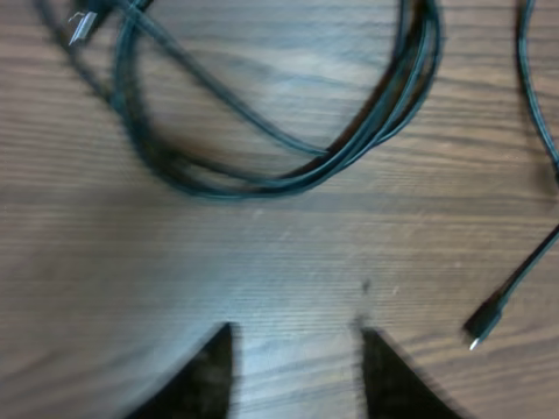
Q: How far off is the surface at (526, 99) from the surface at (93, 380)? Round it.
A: 29 centimetres
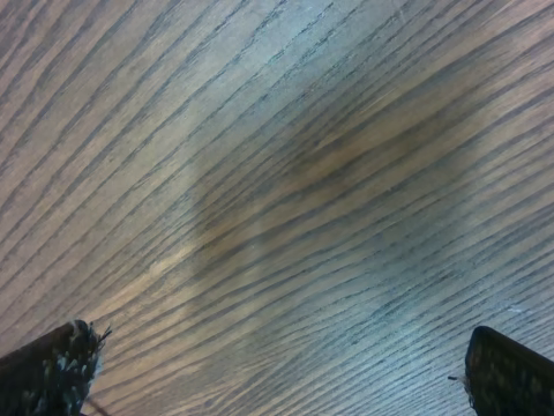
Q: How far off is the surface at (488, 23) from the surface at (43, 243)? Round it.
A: 21 centimetres
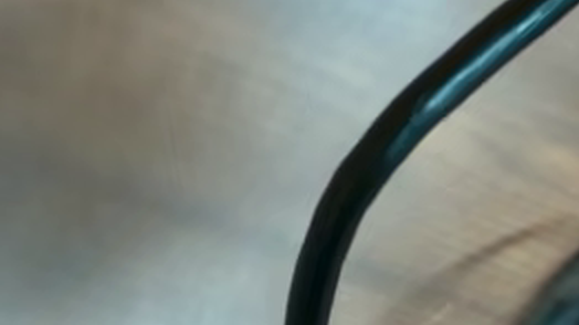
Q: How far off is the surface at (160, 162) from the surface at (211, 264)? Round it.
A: 5 centimetres
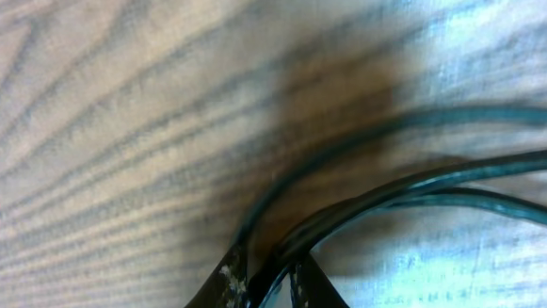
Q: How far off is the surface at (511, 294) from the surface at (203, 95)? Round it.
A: 10 centimetres
